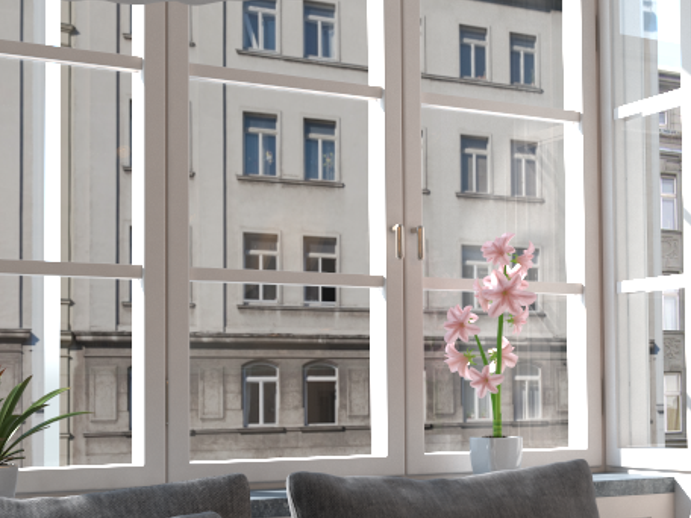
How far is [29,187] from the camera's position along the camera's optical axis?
56.0 metres

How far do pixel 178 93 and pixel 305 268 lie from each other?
50044 millimetres

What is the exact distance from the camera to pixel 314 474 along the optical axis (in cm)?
297

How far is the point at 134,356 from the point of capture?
35147 millimetres

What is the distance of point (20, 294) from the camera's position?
55.5m

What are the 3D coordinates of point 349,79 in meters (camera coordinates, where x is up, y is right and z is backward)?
(7.14, 0.19, -54.16)

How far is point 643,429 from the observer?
99.2ft

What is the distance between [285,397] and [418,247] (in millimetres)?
49492

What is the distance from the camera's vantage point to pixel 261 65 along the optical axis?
54.3 m

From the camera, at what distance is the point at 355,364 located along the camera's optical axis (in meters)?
52.9

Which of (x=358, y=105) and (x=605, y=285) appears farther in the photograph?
(x=358, y=105)

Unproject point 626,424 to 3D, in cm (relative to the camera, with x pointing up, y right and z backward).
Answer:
(-212, 359, -1680)

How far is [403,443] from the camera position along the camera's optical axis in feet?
12.2

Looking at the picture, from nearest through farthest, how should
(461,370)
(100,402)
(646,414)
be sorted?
(461,370), (646,414), (100,402)

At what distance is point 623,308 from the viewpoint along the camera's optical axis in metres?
17.1

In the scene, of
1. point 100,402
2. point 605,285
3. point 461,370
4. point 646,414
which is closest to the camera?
point 461,370

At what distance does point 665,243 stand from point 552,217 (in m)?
6.08

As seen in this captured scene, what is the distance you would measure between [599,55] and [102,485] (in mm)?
2008

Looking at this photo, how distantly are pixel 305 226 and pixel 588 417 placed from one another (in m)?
49.8

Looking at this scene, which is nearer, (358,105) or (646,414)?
(646,414)

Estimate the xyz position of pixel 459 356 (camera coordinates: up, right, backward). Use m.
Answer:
(-0.27, 0.32, -3.72)

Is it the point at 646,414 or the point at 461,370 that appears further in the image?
the point at 646,414

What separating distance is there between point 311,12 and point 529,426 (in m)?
18.6
